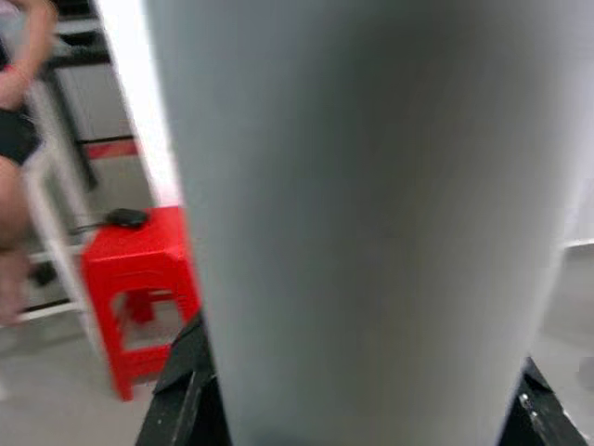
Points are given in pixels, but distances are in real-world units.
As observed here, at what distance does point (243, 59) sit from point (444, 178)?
0.027m

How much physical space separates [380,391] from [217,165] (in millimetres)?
43

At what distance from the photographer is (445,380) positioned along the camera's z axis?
0.191 feet

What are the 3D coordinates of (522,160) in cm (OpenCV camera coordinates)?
(2.7, -0.7, 4.4)

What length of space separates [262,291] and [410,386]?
2.8 centimetres

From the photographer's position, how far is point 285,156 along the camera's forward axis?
1.74 inches

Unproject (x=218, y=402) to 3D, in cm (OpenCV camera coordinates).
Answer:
(-1.4, 3.3, 6.6)

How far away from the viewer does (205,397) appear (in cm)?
6.4

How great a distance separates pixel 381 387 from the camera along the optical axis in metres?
0.059

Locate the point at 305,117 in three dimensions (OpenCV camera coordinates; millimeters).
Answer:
(1, -11, 42)

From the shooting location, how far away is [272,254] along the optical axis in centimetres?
5.0

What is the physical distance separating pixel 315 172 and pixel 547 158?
2.8 cm

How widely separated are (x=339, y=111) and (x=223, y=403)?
54 mm

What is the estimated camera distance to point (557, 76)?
0.041 metres

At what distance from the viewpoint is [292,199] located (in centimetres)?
4.6

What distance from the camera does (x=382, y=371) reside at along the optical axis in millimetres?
57

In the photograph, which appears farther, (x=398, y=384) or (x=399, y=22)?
(x=398, y=384)

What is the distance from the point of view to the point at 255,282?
0.176 feet
